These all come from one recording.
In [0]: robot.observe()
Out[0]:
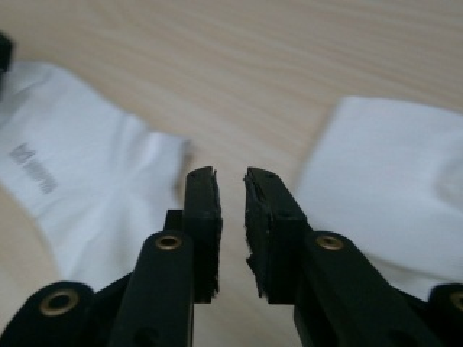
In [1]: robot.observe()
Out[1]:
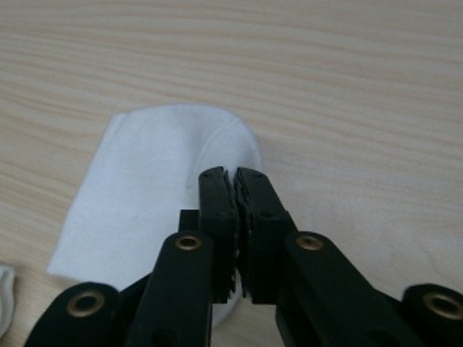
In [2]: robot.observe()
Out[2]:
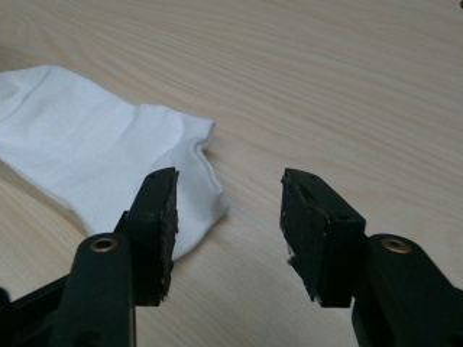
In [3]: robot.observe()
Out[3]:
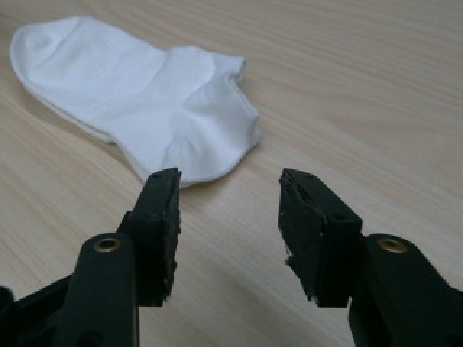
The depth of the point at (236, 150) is 169 millimetres.
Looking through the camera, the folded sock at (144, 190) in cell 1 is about 118 millimetres away.
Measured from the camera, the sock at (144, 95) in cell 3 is 189 millimetres away.
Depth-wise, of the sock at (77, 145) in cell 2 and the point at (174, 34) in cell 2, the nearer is the sock at (77, 145) in cell 2.
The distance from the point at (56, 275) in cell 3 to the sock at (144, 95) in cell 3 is 112 millimetres.
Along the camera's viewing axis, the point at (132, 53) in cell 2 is 252 millimetres out.
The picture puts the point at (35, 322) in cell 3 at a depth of 59 millimetres.
